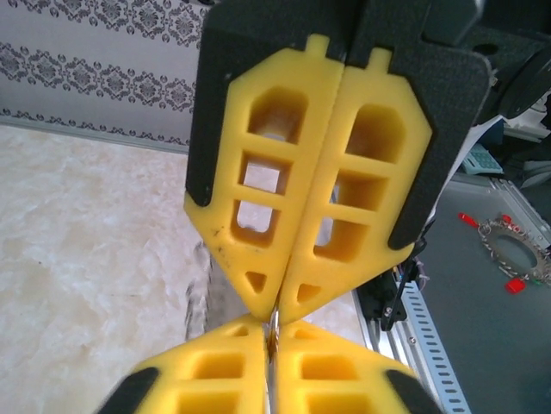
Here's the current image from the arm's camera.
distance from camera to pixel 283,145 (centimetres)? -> 6.7 cm
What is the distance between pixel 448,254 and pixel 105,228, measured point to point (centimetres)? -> 61.2 cm
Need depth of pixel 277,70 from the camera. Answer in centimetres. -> 6.2 cm
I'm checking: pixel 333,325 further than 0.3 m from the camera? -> Yes
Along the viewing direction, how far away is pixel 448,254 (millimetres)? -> 653 mm
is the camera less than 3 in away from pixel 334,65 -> Yes
